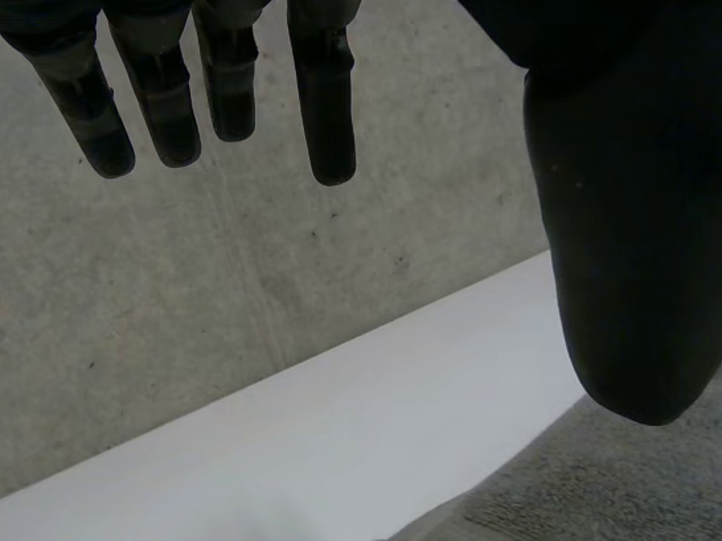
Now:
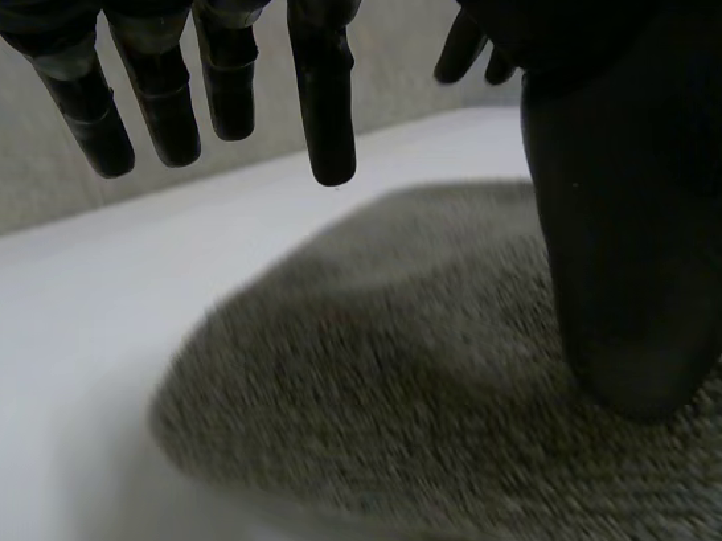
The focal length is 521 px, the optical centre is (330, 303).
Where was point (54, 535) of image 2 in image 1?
out of view
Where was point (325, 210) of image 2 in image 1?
[536, 368]
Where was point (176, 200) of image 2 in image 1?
[358, 358]
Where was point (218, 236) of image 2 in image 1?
[429, 406]
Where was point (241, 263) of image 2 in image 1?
[477, 446]
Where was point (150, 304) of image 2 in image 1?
[399, 505]
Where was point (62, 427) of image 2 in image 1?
out of view
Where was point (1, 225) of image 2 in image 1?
[200, 397]
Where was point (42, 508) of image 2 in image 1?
out of view
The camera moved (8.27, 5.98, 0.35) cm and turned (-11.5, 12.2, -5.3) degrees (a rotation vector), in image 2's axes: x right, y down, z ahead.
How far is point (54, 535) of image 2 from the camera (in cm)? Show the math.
Match in image 1: out of view, so can't triangulate
Estimated depth: about 17.7 cm
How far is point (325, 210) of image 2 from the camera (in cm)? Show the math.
Match in image 1: (536, 368)
Lens distortion: small
Without the rotation = (536, 368) rotated by (11.5, -12.2, 5.3) degrees = (413, 275)
Parallax in x = 413 - 325 = 88 px
Pixels from centre = 413 - 330 = 83 px
Depth = (focal length * move right - pixels from centre * move ahead) / parallax = (521 * 8.27 - 83 * 0.35) / 88 = (4308.67 - 29.05) / 88 = 4279.62 / 88 = 48.6 cm
